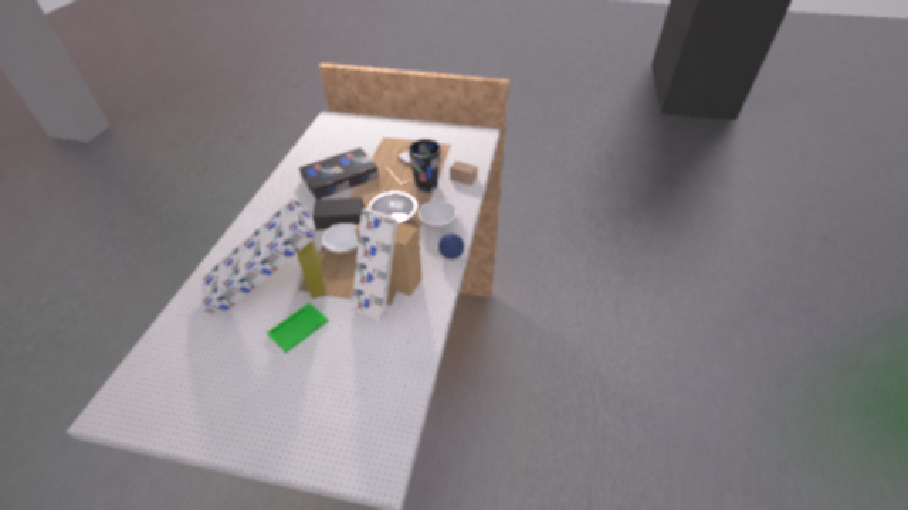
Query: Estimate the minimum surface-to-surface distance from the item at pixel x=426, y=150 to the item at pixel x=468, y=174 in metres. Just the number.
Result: 0.032
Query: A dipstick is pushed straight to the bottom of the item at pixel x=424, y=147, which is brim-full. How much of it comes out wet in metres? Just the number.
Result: 0.108
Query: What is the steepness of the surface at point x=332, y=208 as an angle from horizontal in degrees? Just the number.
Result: 2
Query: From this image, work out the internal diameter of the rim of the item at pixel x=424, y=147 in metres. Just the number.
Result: 0.072
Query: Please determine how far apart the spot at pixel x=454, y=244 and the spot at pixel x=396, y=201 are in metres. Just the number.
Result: 0.232
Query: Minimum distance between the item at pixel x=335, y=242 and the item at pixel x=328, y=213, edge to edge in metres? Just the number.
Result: 0.015
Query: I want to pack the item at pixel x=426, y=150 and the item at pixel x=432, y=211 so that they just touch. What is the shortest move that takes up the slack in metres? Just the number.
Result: 0.075
